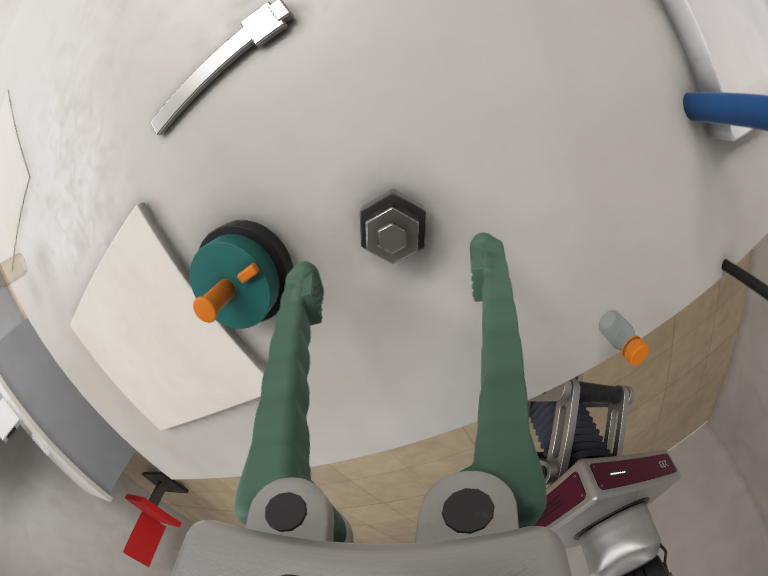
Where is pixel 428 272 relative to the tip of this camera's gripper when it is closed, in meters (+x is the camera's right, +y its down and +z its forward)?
(0.030, 0.000, 0.067)

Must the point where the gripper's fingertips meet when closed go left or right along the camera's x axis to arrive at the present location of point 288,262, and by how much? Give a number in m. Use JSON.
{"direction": "left", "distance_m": 0.083}

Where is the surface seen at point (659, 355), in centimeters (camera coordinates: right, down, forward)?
(178.4, 43.7, 133.6)

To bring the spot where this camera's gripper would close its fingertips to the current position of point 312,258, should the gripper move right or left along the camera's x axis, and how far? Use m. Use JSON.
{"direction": "left", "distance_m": 0.064}

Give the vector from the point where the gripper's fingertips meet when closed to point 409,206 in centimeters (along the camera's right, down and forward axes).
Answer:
(1.1, -4.2, 2.2)

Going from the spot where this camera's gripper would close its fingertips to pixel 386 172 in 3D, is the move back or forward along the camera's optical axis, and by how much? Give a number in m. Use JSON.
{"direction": "forward", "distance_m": 0.033}

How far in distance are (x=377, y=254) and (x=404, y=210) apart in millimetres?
34

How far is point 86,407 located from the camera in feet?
5.47

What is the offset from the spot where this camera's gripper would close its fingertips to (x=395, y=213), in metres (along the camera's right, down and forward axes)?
(0.001, -0.033, 0.007)

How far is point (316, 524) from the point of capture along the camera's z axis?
0.142 feet

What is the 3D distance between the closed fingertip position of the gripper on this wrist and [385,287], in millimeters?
76

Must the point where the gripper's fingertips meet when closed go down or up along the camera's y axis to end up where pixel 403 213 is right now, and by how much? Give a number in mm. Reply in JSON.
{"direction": "up", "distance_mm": 33}

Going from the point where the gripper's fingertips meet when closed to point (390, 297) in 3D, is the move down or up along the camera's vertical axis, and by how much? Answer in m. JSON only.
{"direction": "down", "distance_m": 0.021}

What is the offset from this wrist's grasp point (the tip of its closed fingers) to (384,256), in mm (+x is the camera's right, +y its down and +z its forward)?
(-6, -8, 20)

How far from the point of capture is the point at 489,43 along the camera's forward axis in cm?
15.7

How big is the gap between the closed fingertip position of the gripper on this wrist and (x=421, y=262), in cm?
6.8

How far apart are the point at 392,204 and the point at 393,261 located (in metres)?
0.04

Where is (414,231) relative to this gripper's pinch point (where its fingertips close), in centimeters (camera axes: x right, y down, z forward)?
(1.3, -2.2, 1.2)

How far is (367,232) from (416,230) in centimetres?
3.1

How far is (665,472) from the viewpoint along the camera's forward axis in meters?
0.30
